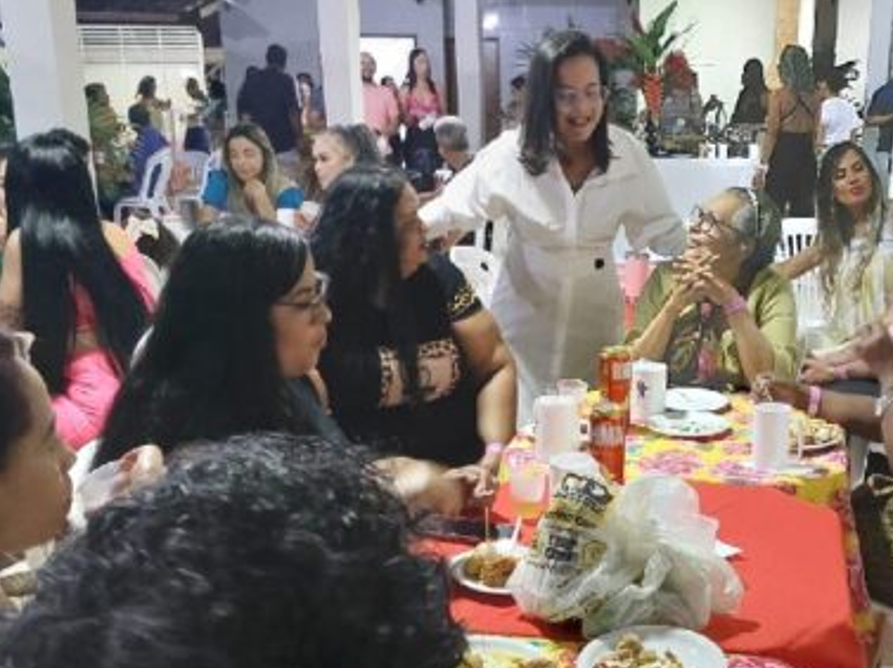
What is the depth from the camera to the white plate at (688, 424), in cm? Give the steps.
Opposite edges: (645, 424), (731, 426)
True size across the line of sight ≈ 20.9 cm
Apparent size = √((731 - 645)² + (426 - 424)²) = 86 px
Focal length ≈ 1120 px
Distance from the camera = focal length · true size / apparent size = 1120 · 20.9 / 86 = 272.2 cm
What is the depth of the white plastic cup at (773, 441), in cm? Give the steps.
Opposite edges: (770, 401), (768, 473)
True size across the line of sight ≈ 15.8 cm
Apparent size = √((770 - 768)² + (473 - 401)²) = 72 px
Distance from the camera = focal length · true size / apparent size = 1120 · 15.8 / 72 = 245.8 cm
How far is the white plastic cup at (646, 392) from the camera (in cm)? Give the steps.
Opposite edges: (647, 360), (644, 424)
True size across the line of sight ≈ 16.2 cm
Apparent size = √((647 - 644)² + (424 - 360)²) = 64 px
Distance from the camera = focal length · true size / apparent size = 1120 · 16.2 / 64 = 283.5 cm
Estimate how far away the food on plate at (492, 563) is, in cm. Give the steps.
Opposite edges: (460, 565), (517, 565)
True size across the line of sight ≈ 9.4 cm
Apparent size = 517 - 460 = 57 px
Distance from the camera = focal length · true size / apparent size = 1120 · 9.4 / 57 = 184.7 cm
